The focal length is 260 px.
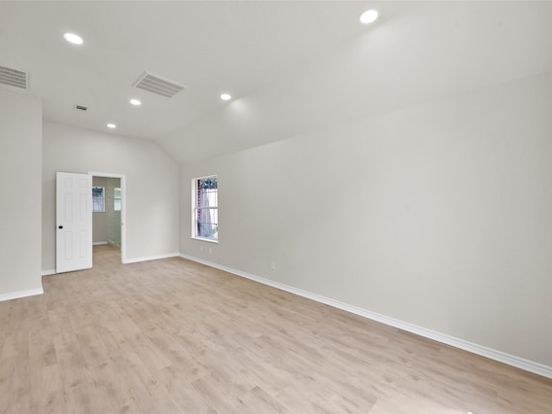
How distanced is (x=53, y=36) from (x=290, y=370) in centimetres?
383

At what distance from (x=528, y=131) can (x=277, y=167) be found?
2998 millimetres

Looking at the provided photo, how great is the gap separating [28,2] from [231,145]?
319cm

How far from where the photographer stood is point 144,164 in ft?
20.8

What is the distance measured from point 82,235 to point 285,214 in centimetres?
445

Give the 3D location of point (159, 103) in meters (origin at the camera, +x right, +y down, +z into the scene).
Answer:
(-1.88, -1.67, 4.09)

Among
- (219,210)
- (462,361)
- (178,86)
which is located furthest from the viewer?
(219,210)

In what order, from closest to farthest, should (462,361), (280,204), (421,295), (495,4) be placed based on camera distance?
(495,4) → (462,361) → (421,295) → (280,204)

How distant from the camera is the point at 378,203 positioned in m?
3.13

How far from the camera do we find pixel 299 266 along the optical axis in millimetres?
3990

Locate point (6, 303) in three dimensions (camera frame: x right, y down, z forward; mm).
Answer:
(-3803, 1363, 3512)

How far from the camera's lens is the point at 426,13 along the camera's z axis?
2.08m

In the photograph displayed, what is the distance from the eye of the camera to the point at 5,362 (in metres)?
2.19

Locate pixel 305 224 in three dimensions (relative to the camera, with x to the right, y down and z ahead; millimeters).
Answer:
(450, 276, 3926)

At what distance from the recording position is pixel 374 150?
10.4 ft

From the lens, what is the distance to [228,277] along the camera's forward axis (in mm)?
4905

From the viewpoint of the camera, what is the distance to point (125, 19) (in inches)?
88.1

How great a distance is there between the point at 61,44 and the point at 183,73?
3.93 ft

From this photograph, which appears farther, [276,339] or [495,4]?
[276,339]

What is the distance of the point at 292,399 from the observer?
181cm

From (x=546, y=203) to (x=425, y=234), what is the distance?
94 cm

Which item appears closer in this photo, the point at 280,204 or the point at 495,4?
the point at 495,4

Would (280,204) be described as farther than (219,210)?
No
